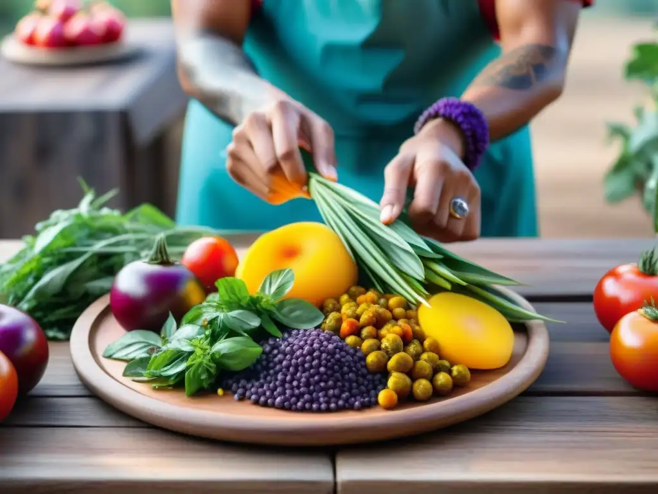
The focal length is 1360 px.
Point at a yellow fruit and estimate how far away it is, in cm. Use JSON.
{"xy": [302, 259], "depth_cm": 130.4}
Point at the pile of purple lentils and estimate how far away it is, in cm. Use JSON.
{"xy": [308, 375], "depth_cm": 115.3}
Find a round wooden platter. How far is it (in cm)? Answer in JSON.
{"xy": [291, 422], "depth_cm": 111.9}
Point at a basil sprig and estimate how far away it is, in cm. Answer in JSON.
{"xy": [213, 334], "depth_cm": 119.4}
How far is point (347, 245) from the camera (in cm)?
133.9
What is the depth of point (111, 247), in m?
1.44
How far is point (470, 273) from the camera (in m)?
1.29
